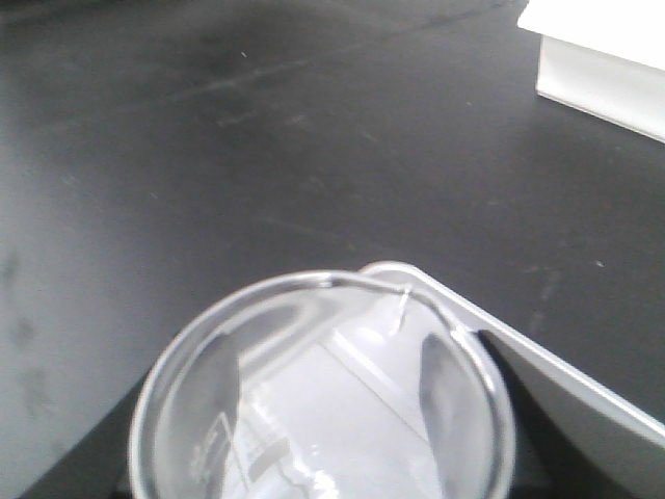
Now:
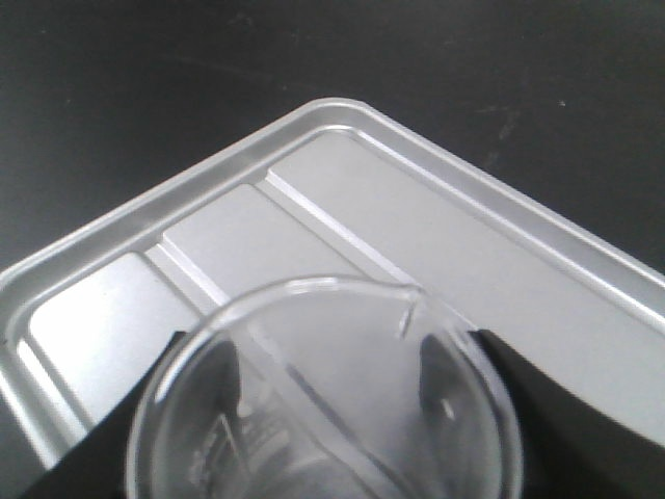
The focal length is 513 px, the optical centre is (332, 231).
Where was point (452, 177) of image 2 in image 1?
hidden
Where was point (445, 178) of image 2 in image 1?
hidden
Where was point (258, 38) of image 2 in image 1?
[328, 200]
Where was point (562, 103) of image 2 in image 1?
[599, 263]
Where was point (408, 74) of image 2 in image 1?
[458, 233]
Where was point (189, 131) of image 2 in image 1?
hidden
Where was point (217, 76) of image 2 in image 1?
[296, 236]
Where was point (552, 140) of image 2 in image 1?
[591, 301]
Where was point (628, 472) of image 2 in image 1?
on the gripper
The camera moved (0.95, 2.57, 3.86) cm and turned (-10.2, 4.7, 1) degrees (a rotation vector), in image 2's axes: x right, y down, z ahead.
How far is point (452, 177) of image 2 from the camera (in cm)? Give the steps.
Match in image 1: hidden, so can't triangulate
Depth ≈ 20.1 cm
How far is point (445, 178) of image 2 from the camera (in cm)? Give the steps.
Match in image 1: hidden, so can't triangulate
Depth ≈ 20.3 cm
